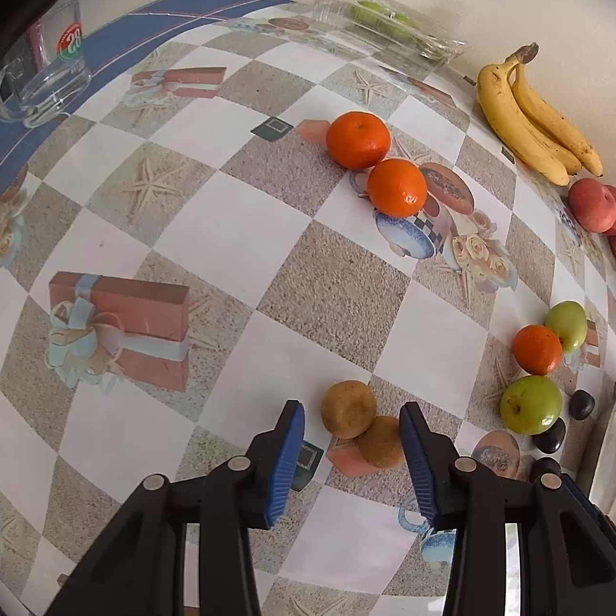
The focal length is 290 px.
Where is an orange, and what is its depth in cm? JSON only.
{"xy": [358, 141], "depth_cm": 14.2}
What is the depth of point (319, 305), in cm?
14.4
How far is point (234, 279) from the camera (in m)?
0.133
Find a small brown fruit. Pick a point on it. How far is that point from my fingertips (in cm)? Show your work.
Where the fingertips would meet: at (348, 407), depth: about 13.1 cm
Small brown fruit: at (347, 407), depth: about 12.1 cm
Forward = object depth - fingertip depth = 12.1 - 13.1 = -1.0 cm
Right of the fingertips: about 0.0 cm
Down from the fingertips: about -0.3 cm
Distance = sqrt(forward^2 + right^2 + down^2) = sqrt((-1.0)^2 + 0.0^2 + (-0.3)^2) = 1.0 cm
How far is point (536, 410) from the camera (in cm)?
14.1
